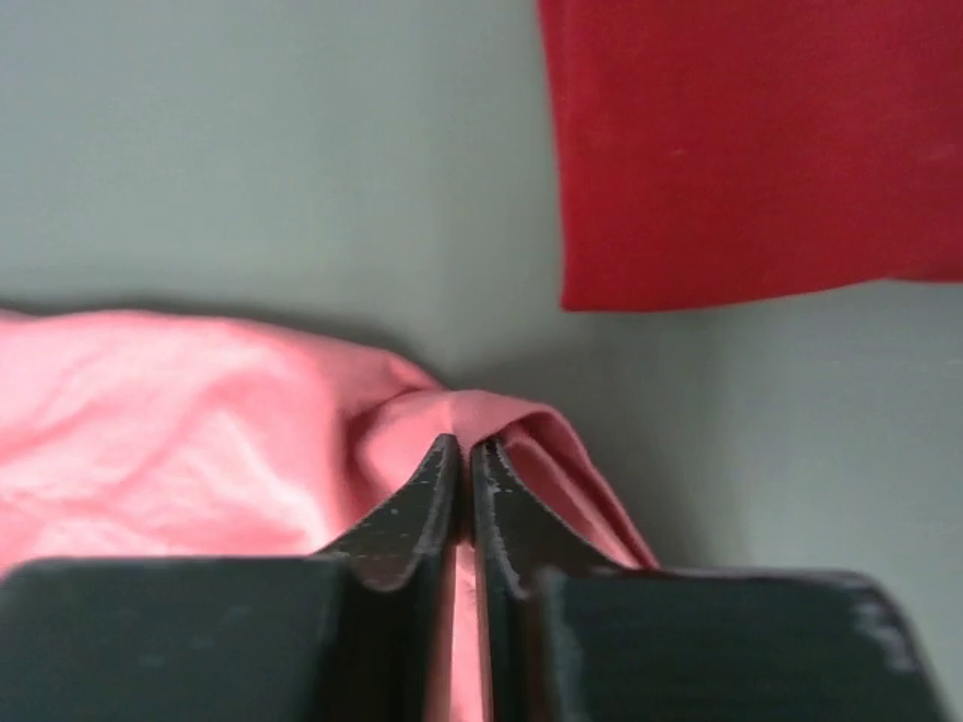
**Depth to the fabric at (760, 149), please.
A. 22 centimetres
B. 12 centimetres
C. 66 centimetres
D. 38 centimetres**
B

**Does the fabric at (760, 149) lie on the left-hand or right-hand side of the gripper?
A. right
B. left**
A

